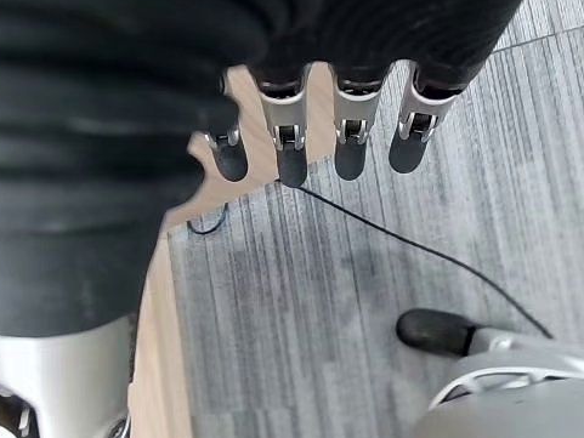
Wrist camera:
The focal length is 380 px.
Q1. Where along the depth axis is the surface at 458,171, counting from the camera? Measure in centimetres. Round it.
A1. 61 cm

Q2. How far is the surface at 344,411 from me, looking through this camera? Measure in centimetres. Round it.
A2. 60 cm

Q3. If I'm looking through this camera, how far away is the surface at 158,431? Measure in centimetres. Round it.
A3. 60 cm

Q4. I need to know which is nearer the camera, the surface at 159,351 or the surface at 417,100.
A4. the surface at 417,100

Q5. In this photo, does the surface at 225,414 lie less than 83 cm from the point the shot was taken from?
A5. yes

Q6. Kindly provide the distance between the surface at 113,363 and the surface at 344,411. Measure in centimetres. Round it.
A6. 62 cm

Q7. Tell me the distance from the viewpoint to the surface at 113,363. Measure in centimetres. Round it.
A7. 7 cm

